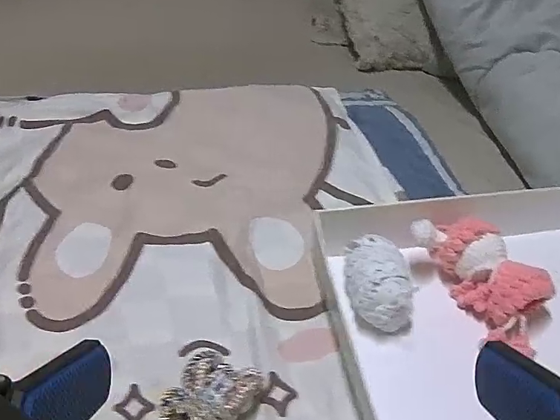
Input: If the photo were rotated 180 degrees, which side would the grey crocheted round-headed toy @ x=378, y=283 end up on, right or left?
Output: left
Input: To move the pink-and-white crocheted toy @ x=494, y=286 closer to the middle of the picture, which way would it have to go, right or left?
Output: left
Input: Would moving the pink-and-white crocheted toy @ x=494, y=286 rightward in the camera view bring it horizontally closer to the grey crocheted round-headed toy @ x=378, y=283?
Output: no
